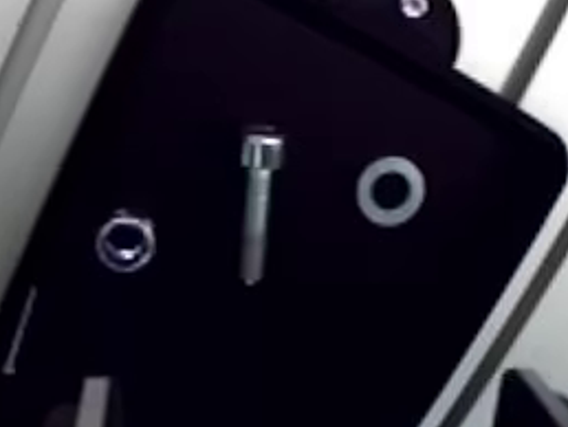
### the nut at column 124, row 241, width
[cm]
1.9

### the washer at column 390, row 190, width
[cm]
2.3

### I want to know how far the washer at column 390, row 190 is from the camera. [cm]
26.7

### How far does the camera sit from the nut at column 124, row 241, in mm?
266

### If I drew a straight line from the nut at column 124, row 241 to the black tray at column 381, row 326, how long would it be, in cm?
9.4

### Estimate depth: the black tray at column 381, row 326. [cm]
28.5

